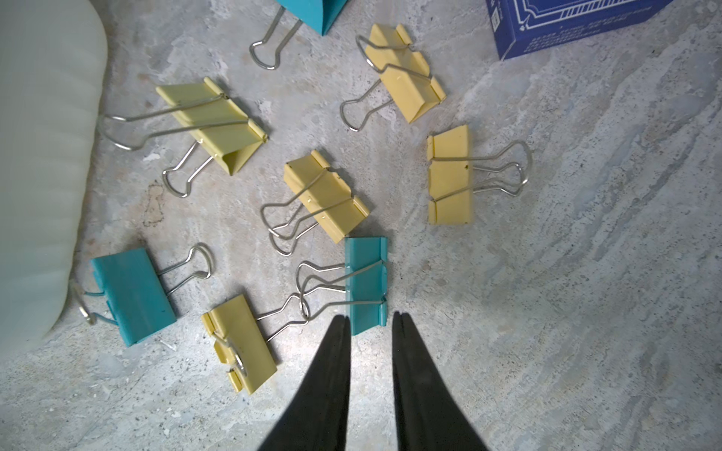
breadth of the teal clip seen at 366,286: 3 centimetres.
distance camera to the dark blue card box seen at 566,23: 15 centimetres.
real distance the dark blue card box seen at 566,23 to the teal clip seen at 366,286: 18 centimetres.
the teal clip seen at 366,286 depth estimate: 15 centimetres.
